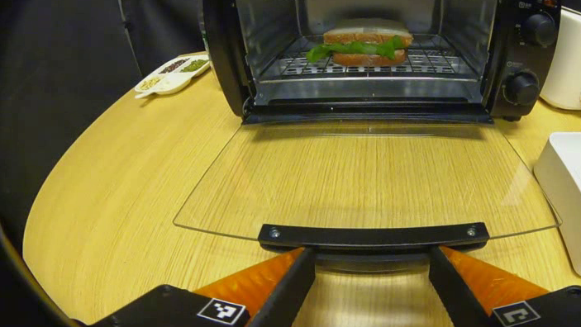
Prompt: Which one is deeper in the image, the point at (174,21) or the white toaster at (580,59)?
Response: point at (174,21)

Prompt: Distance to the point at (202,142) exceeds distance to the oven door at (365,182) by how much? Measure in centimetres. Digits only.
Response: 10.4

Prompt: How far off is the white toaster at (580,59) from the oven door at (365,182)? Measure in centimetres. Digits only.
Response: 31.0

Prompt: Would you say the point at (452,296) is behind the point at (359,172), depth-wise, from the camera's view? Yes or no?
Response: No.

